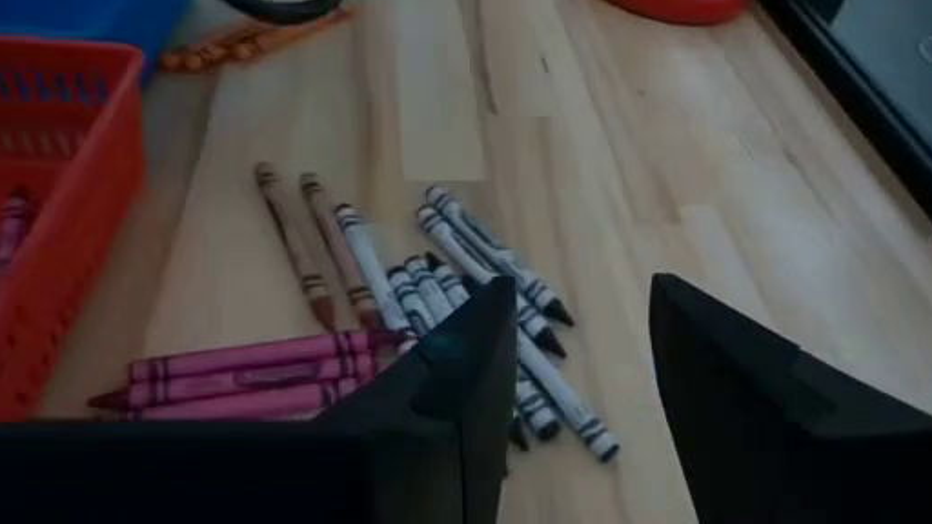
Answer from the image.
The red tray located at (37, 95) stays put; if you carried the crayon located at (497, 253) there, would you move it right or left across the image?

left

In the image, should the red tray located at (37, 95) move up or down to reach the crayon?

down

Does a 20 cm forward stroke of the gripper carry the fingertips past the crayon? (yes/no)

yes

